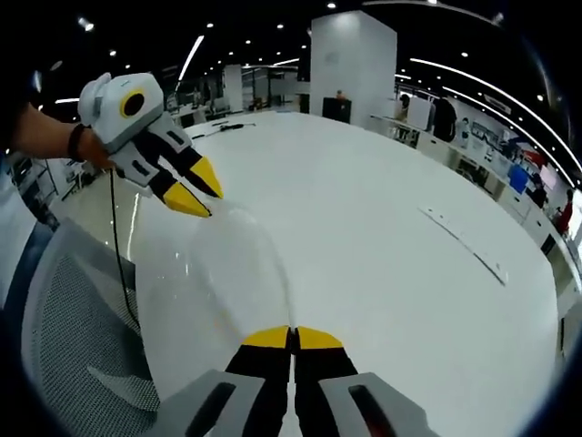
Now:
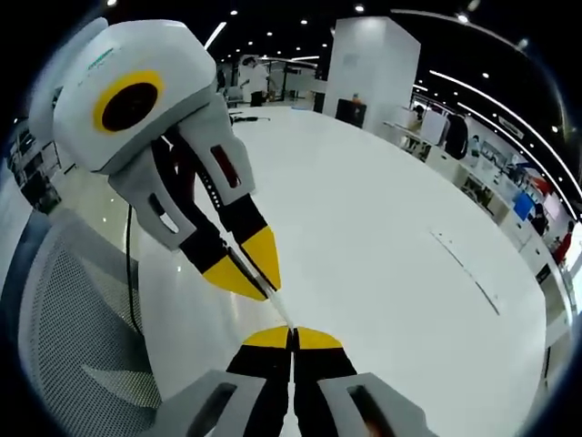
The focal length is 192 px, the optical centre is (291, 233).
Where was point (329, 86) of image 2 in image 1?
[312, 86]
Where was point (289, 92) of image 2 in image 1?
[275, 97]
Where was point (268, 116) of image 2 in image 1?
[253, 121]
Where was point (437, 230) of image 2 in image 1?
[427, 207]
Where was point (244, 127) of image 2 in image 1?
[229, 134]
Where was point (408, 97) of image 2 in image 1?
[392, 88]
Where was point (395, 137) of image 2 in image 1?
[385, 129]
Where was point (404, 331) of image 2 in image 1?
[401, 308]
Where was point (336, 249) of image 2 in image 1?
[323, 234]
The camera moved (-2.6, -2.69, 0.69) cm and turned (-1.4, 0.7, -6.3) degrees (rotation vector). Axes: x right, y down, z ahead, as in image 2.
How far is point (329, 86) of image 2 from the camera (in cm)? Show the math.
In image 1: (312, 86)
Lens distortion: too large to triangulate
Estimated depth ≈ 224.8 cm
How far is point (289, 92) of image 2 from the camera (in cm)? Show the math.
In image 1: (275, 97)
Lens distortion: too large to triangulate
Estimated depth ≈ 452.3 cm
